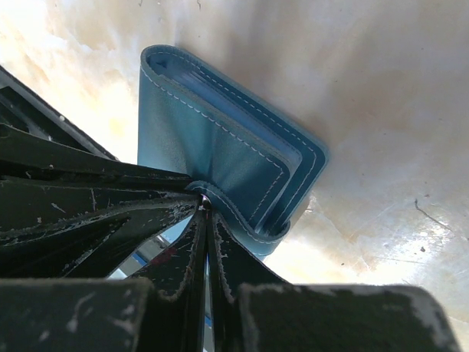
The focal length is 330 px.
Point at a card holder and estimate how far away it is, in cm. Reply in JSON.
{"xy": [215, 136], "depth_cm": 12.2}
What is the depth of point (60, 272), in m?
0.107
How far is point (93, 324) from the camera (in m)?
0.031
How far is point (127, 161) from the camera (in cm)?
21.2
